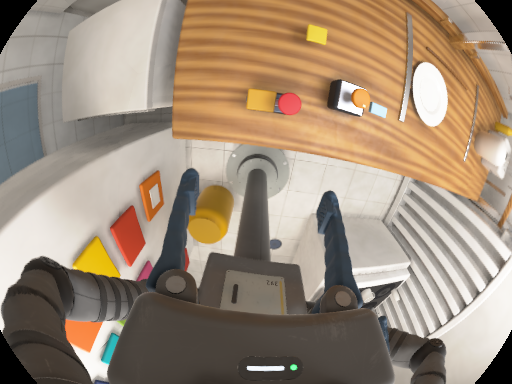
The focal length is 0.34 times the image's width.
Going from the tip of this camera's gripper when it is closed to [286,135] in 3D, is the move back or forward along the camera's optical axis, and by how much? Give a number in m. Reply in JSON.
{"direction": "forward", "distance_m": 0.324}

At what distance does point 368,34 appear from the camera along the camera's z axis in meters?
0.311

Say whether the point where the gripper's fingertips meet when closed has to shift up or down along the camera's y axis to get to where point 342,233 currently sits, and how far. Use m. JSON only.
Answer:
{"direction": "down", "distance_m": 0.031}

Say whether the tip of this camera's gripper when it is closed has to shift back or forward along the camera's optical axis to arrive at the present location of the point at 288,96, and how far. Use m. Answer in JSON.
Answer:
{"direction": "forward", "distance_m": 0.156}

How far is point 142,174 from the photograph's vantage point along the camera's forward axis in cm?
83.0

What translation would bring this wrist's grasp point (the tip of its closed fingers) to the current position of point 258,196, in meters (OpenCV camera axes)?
(0.009, 0.024, 0.796)

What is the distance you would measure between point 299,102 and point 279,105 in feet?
0.147

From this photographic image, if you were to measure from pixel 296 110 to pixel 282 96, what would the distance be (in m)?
0.043

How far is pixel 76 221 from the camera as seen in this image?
15.11 inches

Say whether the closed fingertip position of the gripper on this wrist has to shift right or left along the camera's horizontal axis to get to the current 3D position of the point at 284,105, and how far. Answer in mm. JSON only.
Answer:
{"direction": "right", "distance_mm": 57}

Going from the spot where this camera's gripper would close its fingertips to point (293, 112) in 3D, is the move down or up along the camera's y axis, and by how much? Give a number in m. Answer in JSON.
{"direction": "up", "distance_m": 0.174}

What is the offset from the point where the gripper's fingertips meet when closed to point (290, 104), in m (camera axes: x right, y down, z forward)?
(0.070, -0.189, 0.165)

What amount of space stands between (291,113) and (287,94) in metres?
0.043

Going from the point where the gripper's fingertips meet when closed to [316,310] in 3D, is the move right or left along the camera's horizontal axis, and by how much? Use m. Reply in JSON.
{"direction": "right", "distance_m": 0.026}

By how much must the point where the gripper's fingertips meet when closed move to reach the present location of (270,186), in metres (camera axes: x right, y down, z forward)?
(0.113, -0.045, 1.244)

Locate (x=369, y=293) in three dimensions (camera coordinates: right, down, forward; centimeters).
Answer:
(88.9, 79.5, 100.8)

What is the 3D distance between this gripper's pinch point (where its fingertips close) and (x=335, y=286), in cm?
12.0

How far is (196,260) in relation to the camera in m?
2.136

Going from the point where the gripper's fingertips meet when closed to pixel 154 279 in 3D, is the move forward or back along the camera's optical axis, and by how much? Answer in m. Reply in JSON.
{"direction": "back", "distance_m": 0.114}

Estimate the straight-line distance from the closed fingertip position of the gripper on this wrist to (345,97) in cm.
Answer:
39.4
